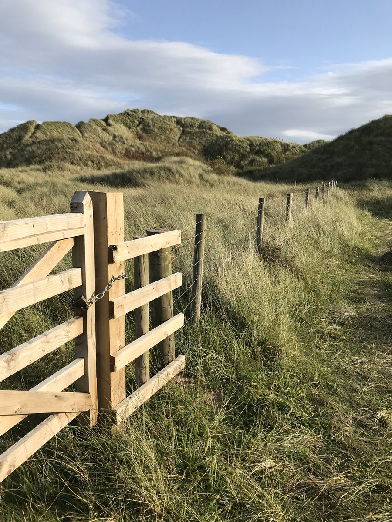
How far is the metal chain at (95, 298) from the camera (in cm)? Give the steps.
Opposite edges: (72, 307), (127, 276)
Physical size ≈ 38.3 cm
Apparent size = √((127 - 72)² + (307 - 276)²) = 63 px
Focal length ≈ 370 px
Distance = focal length × physical size / apparent size = 370 × 38.3 / 63 = 224.9 cm
